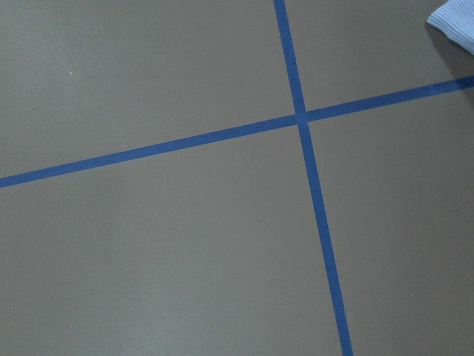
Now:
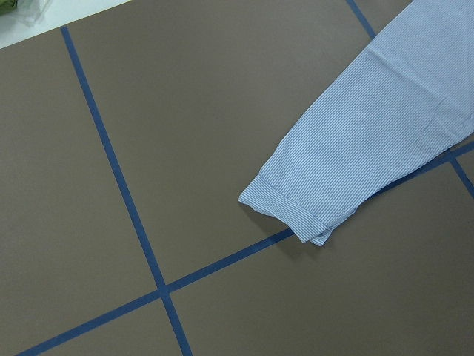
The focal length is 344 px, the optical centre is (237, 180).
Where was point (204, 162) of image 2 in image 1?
out of view
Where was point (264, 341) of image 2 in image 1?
[411, 203]
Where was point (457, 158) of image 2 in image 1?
out of view
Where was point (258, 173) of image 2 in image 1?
out of view
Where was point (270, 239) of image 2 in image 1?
[457, 84]
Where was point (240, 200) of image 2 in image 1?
[430, 20]
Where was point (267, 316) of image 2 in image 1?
[424, 176]
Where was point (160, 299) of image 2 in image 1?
[296, 126]
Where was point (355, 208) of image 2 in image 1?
out of view
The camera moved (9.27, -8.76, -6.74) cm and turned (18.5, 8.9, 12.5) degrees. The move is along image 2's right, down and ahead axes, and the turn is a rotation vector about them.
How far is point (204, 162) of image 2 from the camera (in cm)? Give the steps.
Match in image 1: out of view, so can't triangulate
Depth: about 44.2 cm
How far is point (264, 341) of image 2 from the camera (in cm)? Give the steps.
Match in image 1: (411, 203)
Lens distortion: small
With the camera's turn undone = (411, 203) rotated by (-18.5, -8.9, -12.5) degrees = (369, 281)
Disparity in x = 369 - 264 = 105 px
Pixels from centre = 369 - 237 = 132 px
Depth = (focal length * move right - pixels from centre * move ahead) / disparity = (344 * 9.27 - 132 * (-6.74)) / 105 = (3188.88 - (-889.68)) / 105 = 4078.56 / 105 = 38.8 cm
